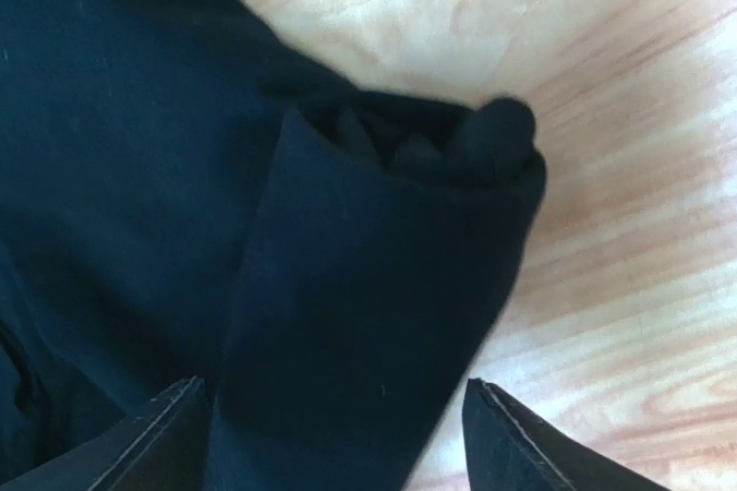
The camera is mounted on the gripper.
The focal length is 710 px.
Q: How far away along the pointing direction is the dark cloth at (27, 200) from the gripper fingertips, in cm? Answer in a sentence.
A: The approach depth from the fingertips to the dark cloth is about 8.3 cm.
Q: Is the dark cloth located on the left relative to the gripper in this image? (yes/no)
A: Yes
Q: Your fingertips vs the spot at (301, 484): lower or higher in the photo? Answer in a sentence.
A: The fingertips are higher in the photo.
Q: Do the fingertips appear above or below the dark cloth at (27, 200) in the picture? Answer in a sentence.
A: The fingertips appear below the dark cloth at (27, 200) in the picture.
